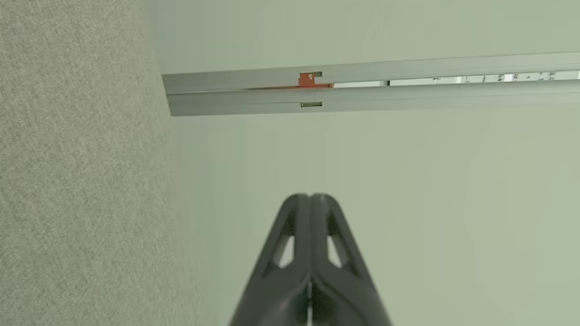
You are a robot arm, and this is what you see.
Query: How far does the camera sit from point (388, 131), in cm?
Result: 75.8 cm
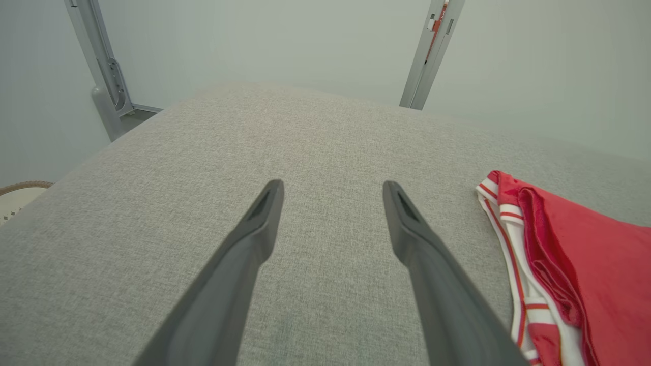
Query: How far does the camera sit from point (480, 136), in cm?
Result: 37.6 cm
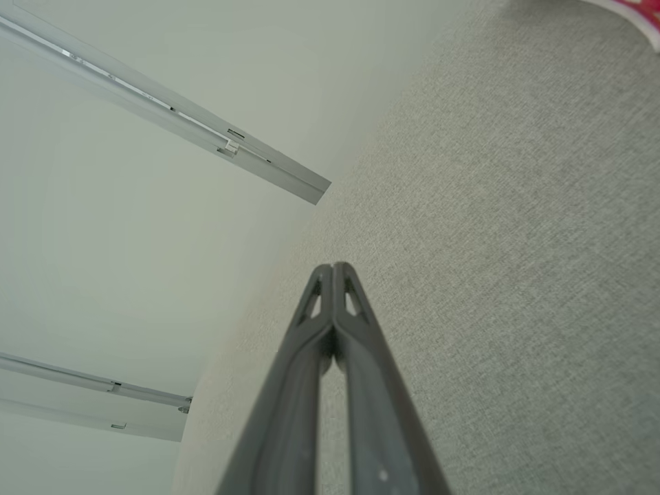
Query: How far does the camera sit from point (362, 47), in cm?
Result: 62.0 cm
